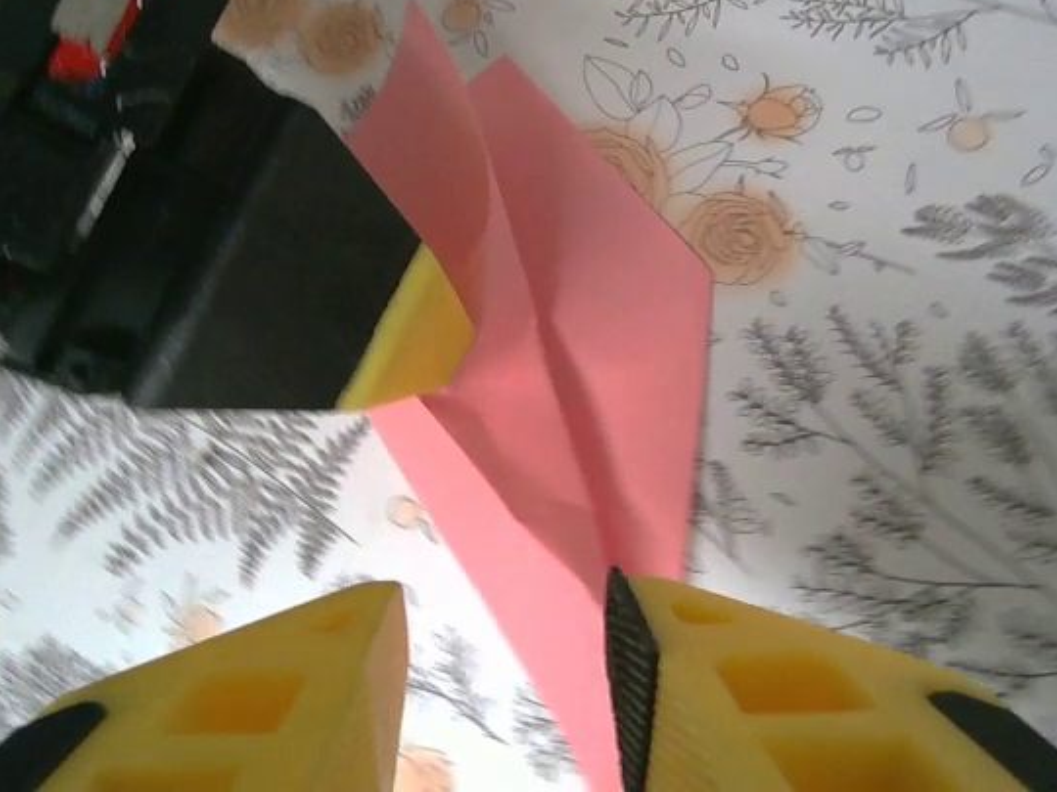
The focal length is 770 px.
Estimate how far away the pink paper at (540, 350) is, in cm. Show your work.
Physical size ≈ 18.7 cm
Edge pixels: (519, 69), (571, 747)
Size in pixels = √((571 - 519)² + (747 - 69)²) = 680 px
Depth = focal length × physical size / size in pixels = 770 × 18.7 / 680 = 21.2 cm
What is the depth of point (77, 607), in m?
0.225
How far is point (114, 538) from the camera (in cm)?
22.8
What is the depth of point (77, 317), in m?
0.128
